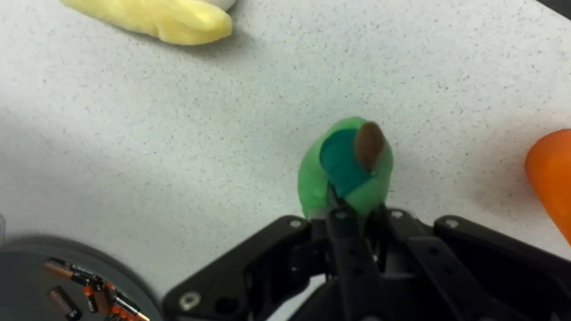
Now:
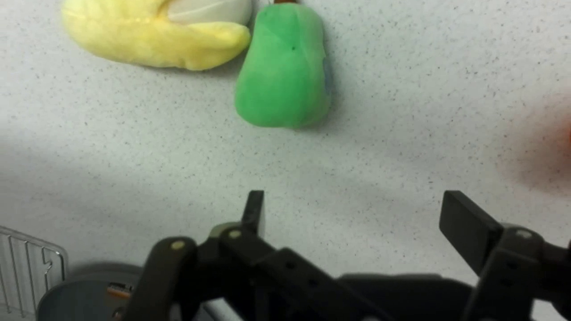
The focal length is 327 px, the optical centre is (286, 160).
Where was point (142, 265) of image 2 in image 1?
[88, 243]
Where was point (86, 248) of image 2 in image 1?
[27, 216]
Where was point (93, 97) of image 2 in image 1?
[56, 54]
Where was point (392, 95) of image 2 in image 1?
[365, 98]
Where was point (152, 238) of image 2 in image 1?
[103, 215]
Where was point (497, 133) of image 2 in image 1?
[459, 150]
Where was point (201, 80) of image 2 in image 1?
[175, 53]
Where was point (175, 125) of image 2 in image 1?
[142, 96]
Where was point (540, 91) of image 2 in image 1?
[504, 114]
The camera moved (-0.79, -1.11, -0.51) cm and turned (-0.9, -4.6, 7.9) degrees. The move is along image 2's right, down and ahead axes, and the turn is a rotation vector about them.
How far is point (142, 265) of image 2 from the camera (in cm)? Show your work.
In image 1: (88, 243)
Lens distortion: small
Without the rotation = (88, 243) rotated by (0.9, 4.6, -7.9) degrees = (135, 258)
Disparity in x = 135 - 142 = -7 px, too small to triangulate
Depth by eye ≈ 38.5 cm
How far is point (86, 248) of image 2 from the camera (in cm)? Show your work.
In image 1: (27, 216)
Lens distortion: small
Without the rotation = (27, 216) rotated by (0.9, 4.6, -7.9) degrees = (77, 239)
Disparity in x = 77 - 86 = -9 px, too small to triangulate
Depth by eye ≈ 38.6 cm
